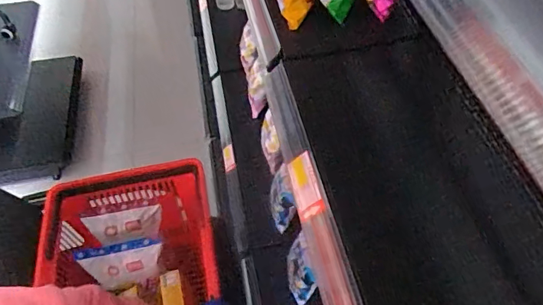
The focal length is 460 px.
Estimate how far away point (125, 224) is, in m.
0.966
